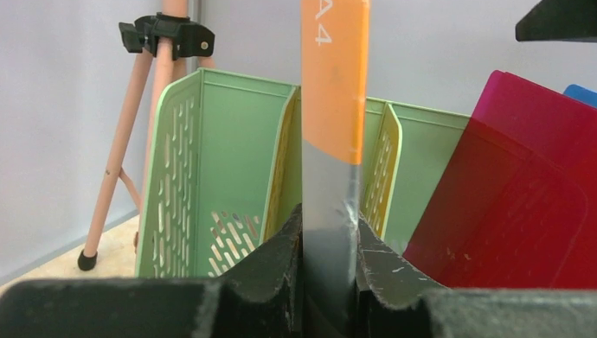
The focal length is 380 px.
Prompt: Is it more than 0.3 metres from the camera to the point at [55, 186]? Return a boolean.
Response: true

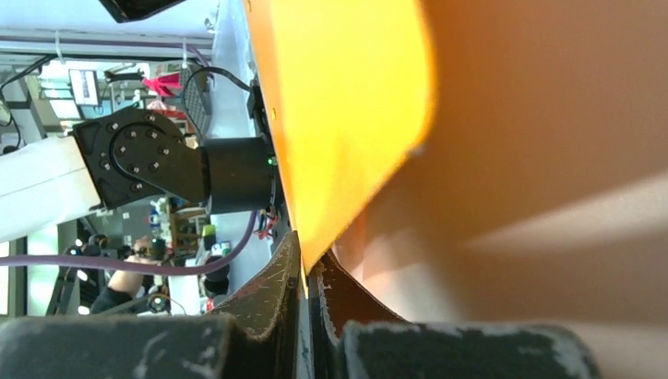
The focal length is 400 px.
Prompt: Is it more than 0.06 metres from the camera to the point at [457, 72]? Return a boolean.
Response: true

